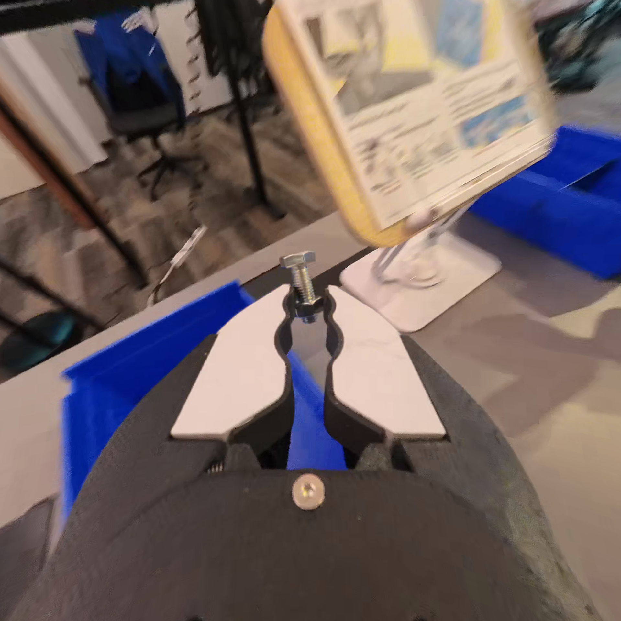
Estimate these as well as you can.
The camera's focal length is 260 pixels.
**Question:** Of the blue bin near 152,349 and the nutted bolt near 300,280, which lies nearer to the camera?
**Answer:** The nutted bolt.

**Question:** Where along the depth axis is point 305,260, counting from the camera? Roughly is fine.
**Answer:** 13 cm.

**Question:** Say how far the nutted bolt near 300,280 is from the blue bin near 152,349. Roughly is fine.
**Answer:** 28 cm.

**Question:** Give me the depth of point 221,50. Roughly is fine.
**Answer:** 137 cm.

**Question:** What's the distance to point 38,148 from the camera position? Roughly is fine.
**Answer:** 117 cm.

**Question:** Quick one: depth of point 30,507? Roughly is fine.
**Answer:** 30 cm.

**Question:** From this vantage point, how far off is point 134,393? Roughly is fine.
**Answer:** 35 cm.

